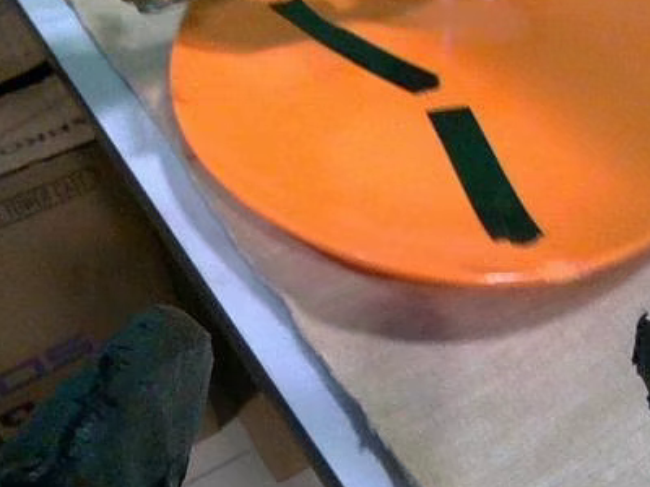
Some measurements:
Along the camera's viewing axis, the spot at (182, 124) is 247 mm out.
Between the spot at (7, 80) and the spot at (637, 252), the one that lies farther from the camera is the spot at (7, 80).
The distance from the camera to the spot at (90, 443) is 68 mm.
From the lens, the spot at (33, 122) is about 570 mm away.
